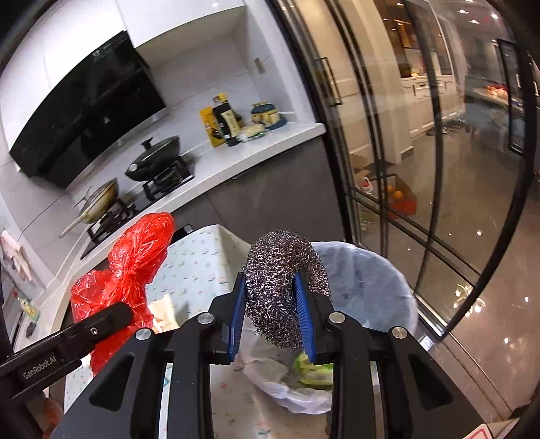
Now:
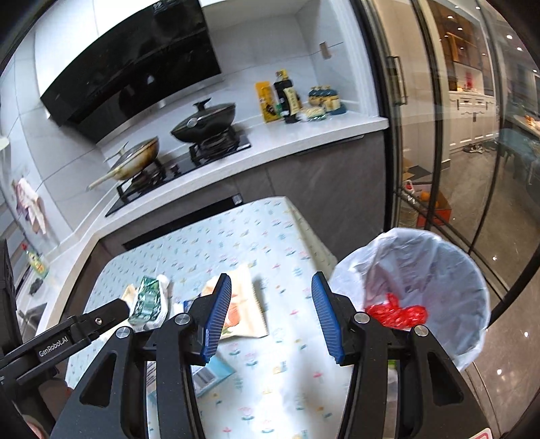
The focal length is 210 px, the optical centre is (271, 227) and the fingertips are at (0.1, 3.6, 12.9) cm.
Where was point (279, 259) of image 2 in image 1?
[202, 286]
